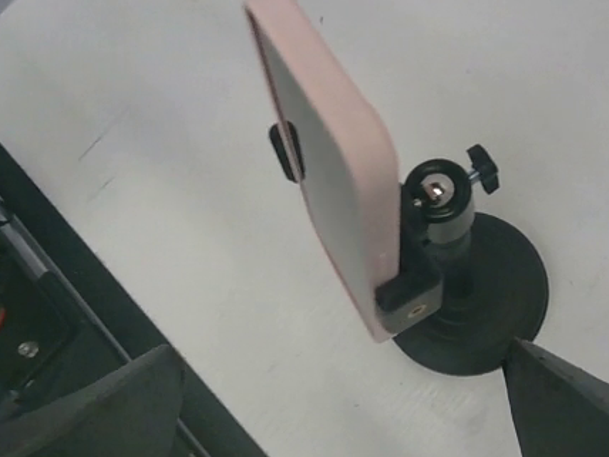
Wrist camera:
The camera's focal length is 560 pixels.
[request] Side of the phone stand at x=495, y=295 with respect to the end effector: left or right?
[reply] right
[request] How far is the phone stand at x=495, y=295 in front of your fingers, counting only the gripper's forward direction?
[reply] 14.1cm
